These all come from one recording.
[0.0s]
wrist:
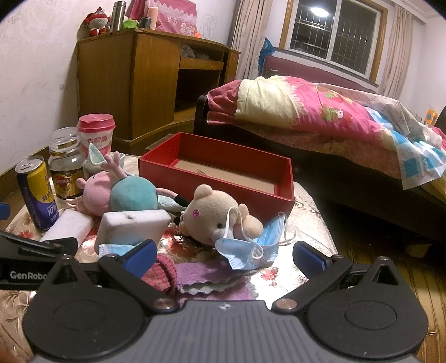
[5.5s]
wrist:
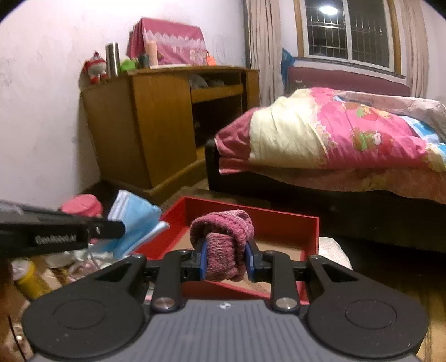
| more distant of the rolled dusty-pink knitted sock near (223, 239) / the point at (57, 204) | the point at (57, 204) |
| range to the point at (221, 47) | 188.3 cm |
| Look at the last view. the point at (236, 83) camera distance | 135.5 cm |
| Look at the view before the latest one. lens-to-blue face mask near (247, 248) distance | 23.5 cm |
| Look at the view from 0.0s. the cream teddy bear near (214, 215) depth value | 25.0 cm |
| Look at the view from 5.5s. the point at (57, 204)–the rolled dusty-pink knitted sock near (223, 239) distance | 111.8 cm |
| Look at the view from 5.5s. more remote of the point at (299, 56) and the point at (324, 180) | the point at (299, 56) |
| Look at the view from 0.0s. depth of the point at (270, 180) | 50.4 cm |
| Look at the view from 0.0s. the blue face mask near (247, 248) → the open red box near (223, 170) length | 30.1 cm |
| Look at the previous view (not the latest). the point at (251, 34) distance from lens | 216.2 cm |
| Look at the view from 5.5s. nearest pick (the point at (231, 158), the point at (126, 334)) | the point at (126, 334) |
